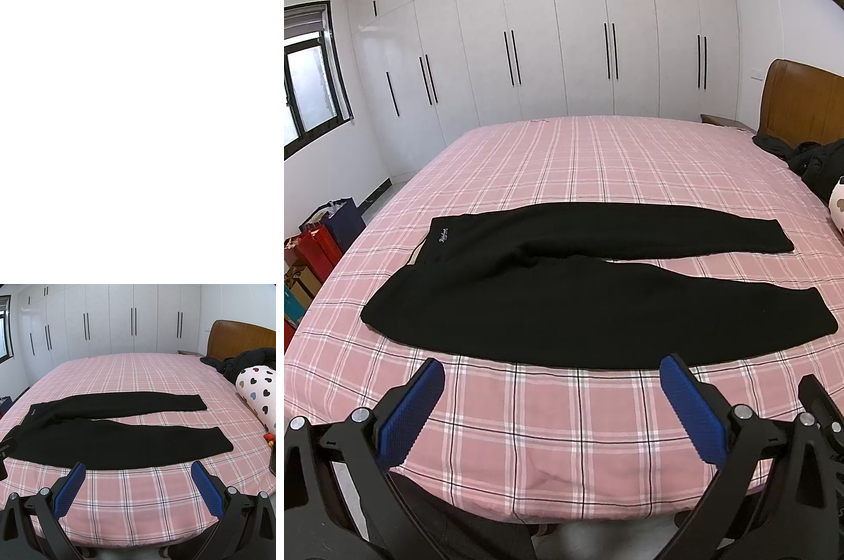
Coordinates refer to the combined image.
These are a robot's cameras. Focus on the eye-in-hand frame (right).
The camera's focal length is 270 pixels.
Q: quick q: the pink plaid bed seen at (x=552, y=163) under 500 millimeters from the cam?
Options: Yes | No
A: No
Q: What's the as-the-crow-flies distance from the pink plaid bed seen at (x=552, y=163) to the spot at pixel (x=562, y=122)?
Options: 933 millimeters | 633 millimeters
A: 633 millimeters
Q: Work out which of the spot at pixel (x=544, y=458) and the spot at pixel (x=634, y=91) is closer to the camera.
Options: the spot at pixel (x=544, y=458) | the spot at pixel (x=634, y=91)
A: the spot at pixel (x=544, y=458)
